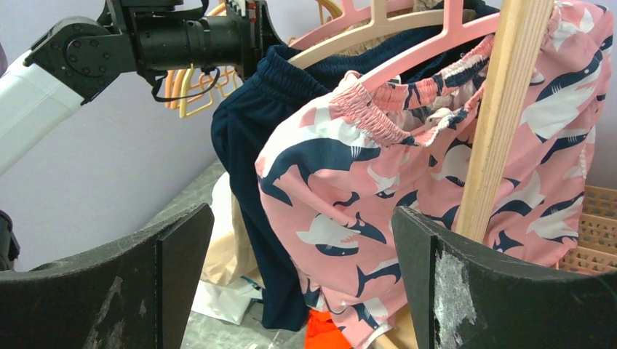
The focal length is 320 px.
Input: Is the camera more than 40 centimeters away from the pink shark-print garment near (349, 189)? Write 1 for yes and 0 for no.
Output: 0
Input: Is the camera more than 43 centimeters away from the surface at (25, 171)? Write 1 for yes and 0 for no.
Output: 1
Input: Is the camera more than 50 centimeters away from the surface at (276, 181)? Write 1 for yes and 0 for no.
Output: 0
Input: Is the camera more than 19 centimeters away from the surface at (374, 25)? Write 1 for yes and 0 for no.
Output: 1
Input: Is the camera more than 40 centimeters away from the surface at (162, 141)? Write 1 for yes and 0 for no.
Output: 1
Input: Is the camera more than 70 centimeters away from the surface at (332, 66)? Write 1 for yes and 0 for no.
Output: 0
